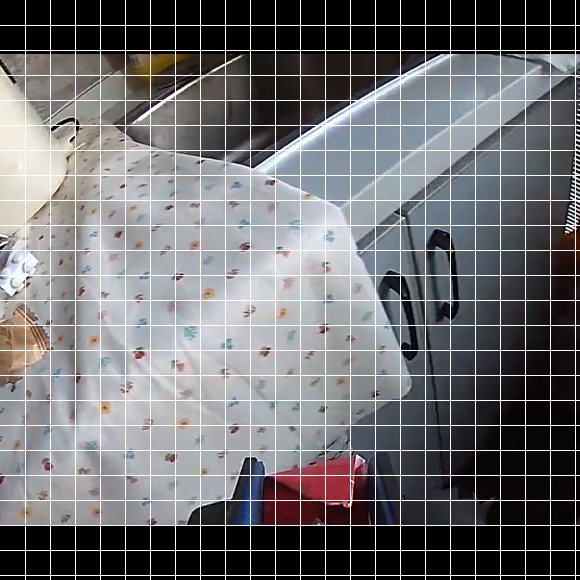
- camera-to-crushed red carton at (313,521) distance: 9 cm
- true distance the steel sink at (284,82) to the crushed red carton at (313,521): 64 cm
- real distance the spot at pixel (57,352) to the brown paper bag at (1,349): 11 cm
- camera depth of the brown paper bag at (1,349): 18 cm
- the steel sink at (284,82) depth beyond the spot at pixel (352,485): 52 cm
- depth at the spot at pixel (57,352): 28 cm
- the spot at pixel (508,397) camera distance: 84 cm
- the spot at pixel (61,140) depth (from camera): 50 cm
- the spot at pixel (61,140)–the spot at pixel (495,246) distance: 54 cm
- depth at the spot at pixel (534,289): 61 cm
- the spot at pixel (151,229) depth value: 31 cm
